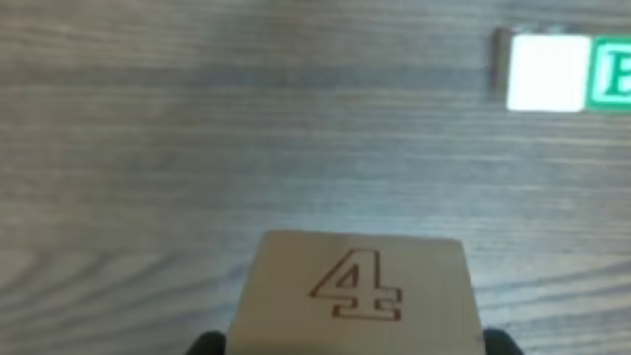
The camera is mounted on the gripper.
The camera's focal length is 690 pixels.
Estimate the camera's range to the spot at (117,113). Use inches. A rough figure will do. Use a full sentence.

The spot at (117,113) is at a depth of 12in.

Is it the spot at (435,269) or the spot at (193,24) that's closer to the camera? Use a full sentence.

Depth-wise, of the spot at (435,269) and the spot at (193,24), the nearer is the spot at (435,269).

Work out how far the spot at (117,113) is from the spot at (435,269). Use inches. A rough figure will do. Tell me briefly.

Straight-line distance, the spot at (117,113) to the spot at (435,269): 10in.

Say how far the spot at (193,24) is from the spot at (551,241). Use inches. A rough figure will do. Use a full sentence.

The real-world distance between the spot at (193,24) and the spot at (551,241) is approximately 8in.

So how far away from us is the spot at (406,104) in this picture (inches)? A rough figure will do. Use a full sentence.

The spot at (406,104) sits 12in from the camera.

